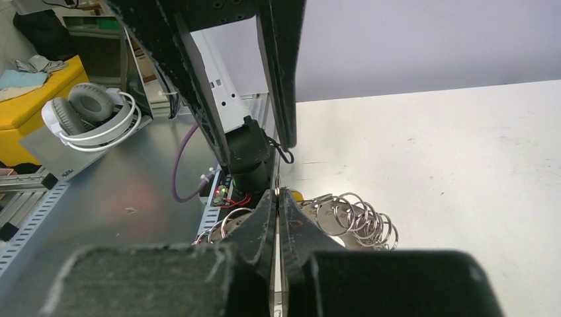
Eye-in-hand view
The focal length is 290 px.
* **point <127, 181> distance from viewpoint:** 0.59 metres
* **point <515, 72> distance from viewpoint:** 0.69 metres
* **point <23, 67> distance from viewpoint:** 2.17 metres
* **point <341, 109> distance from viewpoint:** 0.64 metres
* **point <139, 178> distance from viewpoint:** 0.59 metres
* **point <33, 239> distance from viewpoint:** 0.52 metres
